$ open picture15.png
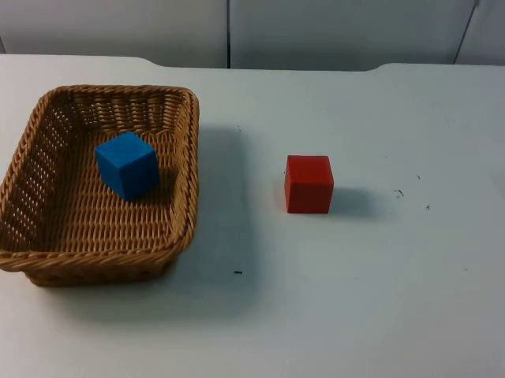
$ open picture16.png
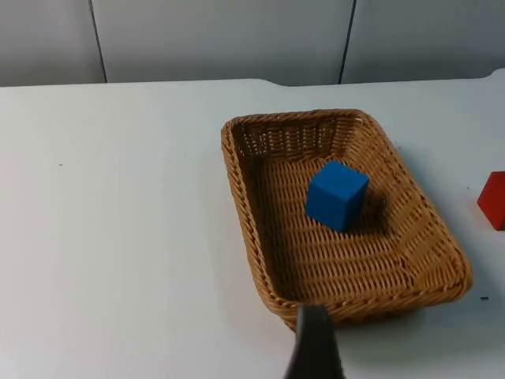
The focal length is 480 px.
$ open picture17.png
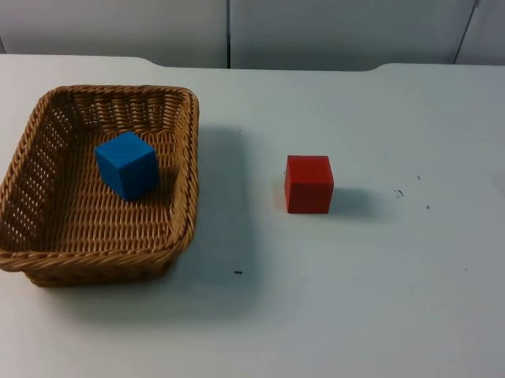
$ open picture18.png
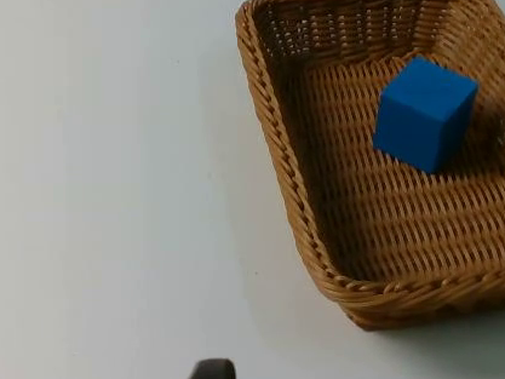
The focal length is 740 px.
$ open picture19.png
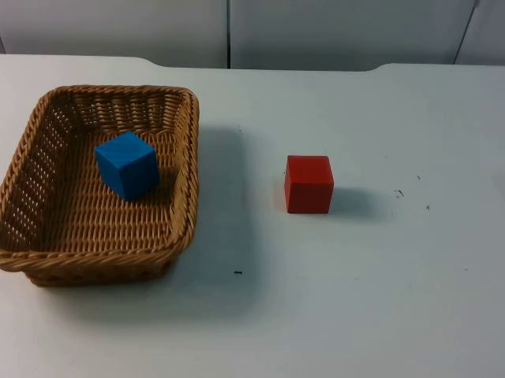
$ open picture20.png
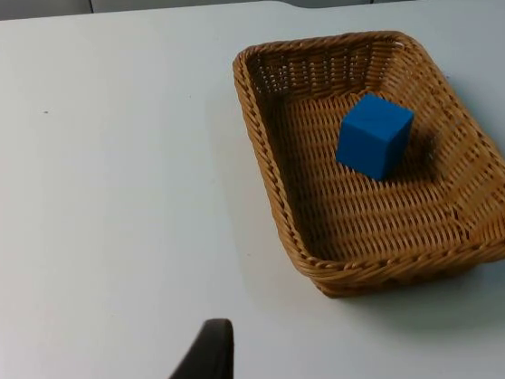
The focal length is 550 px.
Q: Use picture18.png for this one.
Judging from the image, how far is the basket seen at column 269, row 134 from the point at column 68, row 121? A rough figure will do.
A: 0.19 metres
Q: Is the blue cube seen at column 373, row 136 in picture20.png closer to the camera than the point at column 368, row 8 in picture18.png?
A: yep
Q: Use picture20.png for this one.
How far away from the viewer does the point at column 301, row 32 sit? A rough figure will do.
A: 0.72 metres
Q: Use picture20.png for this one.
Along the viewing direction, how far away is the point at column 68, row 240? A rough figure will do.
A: 0.50 metres
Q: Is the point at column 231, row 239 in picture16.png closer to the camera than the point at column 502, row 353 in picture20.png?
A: nope
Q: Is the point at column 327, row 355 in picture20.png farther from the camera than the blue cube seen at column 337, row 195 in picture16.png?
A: nope
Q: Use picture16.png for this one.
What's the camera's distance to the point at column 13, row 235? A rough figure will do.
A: 0.54 metres
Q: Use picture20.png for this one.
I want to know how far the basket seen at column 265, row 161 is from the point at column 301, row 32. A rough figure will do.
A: 0.31 metres
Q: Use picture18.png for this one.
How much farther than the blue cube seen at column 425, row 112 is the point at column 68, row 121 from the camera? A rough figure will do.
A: 0.10 metres
